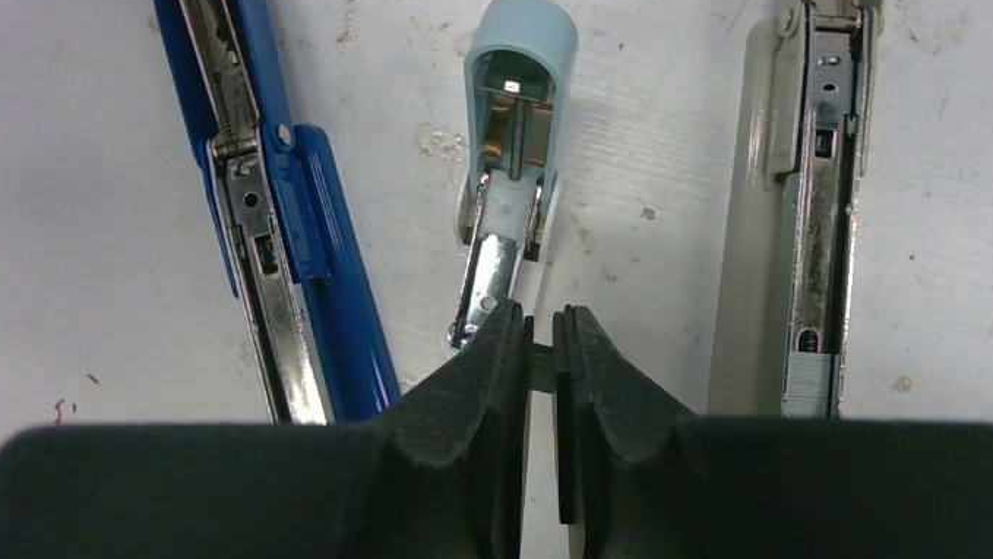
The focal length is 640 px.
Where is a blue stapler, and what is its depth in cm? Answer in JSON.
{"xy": [263, 154], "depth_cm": 17.3}
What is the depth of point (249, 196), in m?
0.174
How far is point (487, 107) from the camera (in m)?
0.143
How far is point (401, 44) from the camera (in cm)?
19.7
